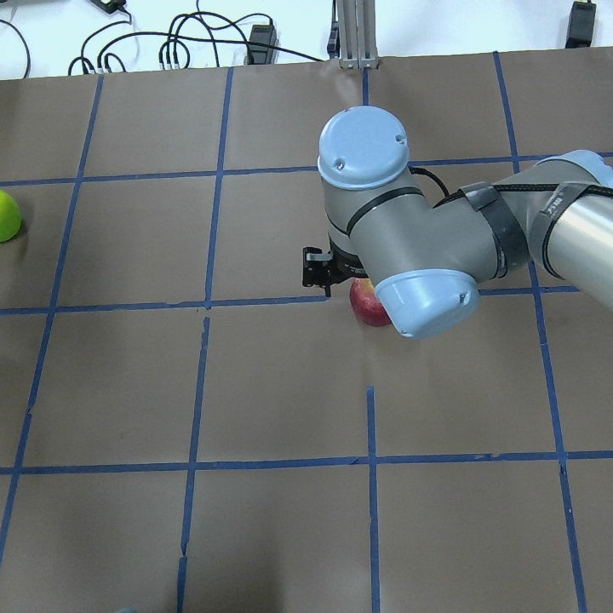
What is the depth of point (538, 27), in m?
1.200
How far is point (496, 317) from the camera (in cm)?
86.0
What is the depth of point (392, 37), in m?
1.212
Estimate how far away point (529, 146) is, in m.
0.980
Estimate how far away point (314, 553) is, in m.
0.742
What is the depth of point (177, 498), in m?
0.777
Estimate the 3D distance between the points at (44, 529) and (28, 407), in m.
0.171
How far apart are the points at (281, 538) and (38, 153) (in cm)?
77.9
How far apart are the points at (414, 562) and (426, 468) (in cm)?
11.4
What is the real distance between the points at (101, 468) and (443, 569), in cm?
46.5
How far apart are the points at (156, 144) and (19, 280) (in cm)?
31.8
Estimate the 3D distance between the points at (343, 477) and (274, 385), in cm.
16.0
